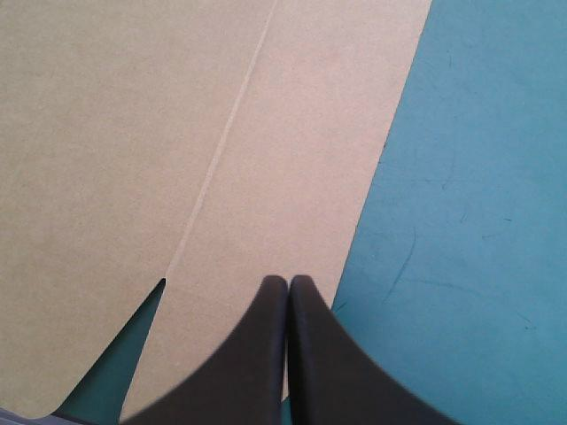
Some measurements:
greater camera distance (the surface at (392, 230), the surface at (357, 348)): surface at (392, 230)
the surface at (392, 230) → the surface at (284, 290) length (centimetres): 17.6
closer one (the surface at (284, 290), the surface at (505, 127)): surface at (284, 290)
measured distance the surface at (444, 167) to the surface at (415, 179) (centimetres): 2.0
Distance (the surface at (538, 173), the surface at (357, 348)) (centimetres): 24.2
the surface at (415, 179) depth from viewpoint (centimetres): 27.6
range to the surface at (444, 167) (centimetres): 27.6
